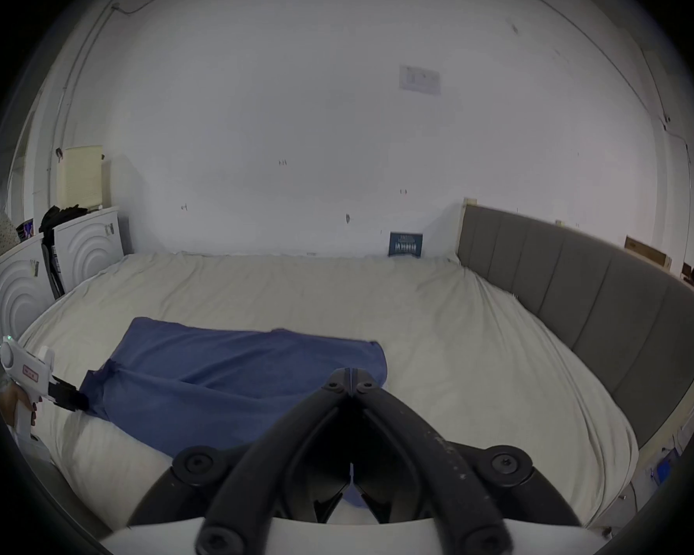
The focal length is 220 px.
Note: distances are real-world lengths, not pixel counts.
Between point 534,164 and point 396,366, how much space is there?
57.96 inches

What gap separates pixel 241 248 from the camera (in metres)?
1.151

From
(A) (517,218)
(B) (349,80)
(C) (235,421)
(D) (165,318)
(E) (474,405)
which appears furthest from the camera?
(B) (349,80)

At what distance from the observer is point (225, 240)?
113.4 cm

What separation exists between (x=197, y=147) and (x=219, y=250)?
627mm

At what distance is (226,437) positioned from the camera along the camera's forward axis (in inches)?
9.48

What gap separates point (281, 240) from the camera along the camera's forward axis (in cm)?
113.7

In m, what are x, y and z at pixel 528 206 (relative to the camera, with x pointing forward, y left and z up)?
(1.030, -1.131, 0.443)

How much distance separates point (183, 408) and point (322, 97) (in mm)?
1266

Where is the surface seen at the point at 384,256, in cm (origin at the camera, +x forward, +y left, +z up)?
(117.0, -20.2, 11.5)

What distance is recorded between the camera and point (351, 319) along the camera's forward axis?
1.808 ft

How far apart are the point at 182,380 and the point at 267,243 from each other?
91.4cm

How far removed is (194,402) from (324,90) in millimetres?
1275

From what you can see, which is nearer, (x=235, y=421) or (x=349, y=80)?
(x=235, y=421)

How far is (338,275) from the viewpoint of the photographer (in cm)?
82.5

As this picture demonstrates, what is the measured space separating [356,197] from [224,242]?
78.0 cm

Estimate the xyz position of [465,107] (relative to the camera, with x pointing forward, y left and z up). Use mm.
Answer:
(842, -631, 914)

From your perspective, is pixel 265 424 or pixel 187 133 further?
pixel 187 133

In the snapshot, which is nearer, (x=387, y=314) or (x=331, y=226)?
(x=387, y=314)

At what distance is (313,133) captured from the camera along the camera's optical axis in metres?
0.930

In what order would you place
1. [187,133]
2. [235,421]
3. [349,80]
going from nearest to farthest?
[235,421]
[349,80]
[187,133]

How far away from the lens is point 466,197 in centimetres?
103.8

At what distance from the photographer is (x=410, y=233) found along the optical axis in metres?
1.123
